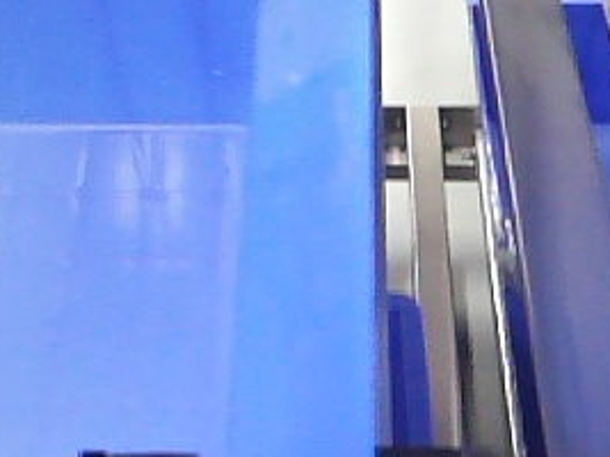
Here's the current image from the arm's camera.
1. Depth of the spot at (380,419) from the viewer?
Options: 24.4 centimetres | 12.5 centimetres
12.5 centimetres
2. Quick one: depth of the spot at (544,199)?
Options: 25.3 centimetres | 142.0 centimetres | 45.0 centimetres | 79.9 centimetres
45.0 centimetres
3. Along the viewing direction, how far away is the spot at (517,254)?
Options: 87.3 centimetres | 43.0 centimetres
43.0 centimetres
